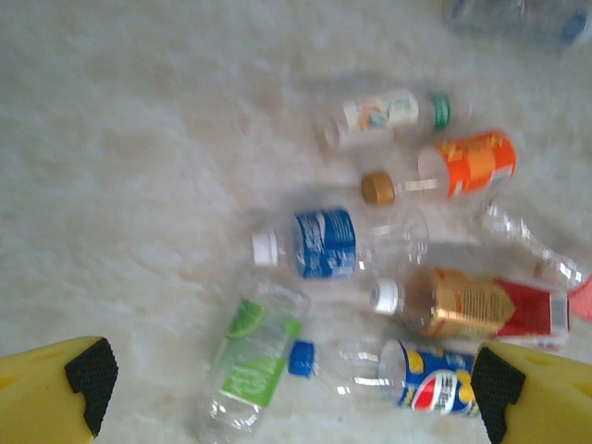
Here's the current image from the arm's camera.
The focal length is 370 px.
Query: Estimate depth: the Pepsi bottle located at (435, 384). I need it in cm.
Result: 30.7
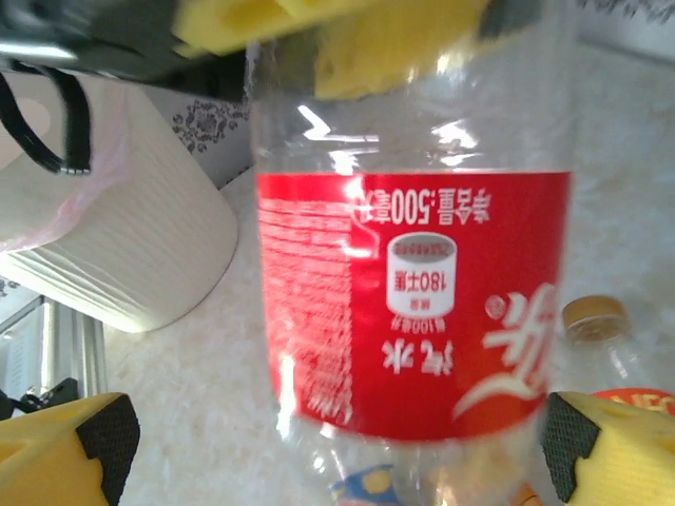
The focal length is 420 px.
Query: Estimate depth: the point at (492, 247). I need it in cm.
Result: 6.2
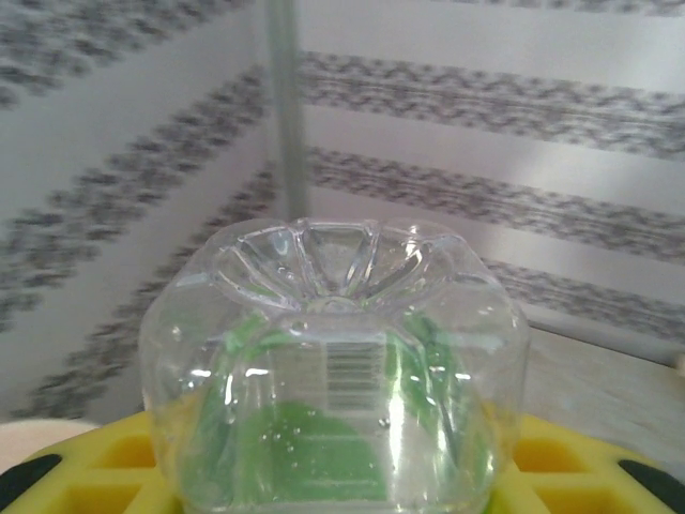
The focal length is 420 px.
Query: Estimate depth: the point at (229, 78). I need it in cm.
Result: 47.2
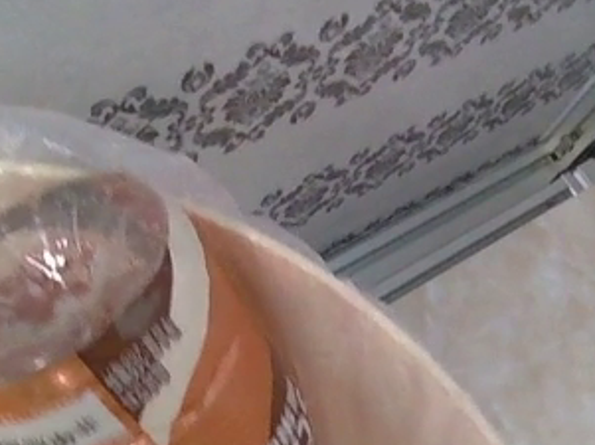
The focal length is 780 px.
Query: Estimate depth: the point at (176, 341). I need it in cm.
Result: 14.7
